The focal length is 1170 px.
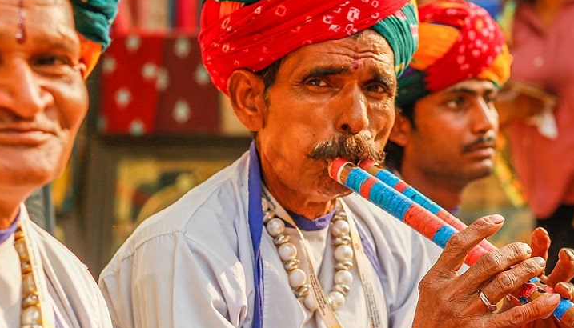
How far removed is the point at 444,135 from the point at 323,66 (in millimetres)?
1257

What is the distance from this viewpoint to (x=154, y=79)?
7578 mm

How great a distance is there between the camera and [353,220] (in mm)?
2805

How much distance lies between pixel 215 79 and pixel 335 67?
348mm

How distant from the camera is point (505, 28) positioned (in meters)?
6.72

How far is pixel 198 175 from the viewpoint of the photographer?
754 cm

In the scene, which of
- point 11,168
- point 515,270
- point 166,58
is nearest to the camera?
point 11,168

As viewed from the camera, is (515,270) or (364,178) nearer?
(515,270)

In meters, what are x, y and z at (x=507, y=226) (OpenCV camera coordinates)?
(1.38, 0.39, 7.26)

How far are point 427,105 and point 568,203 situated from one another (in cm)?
193

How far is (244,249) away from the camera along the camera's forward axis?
8.29 ft

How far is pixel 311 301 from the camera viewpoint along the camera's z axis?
256cm

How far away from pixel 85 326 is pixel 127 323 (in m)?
0.55

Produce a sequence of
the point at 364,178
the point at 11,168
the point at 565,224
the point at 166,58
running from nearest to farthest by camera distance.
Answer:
the point at 11,168 → the point at 364,178 → the point at 565,224 → the point at 166,58

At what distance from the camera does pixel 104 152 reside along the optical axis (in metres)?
7.57

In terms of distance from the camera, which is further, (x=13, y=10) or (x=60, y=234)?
(x=60, y=234)

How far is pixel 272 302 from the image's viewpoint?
8.26 feet

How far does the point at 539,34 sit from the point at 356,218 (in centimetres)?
320

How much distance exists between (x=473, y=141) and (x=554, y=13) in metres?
2.26

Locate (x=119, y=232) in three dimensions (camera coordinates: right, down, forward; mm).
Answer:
(-1046, 429, 7318)

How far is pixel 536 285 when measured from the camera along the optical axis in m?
2.25

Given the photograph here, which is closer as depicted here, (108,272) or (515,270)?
(515,270)

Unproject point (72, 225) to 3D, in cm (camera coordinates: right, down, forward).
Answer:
(-129, 37, 706)
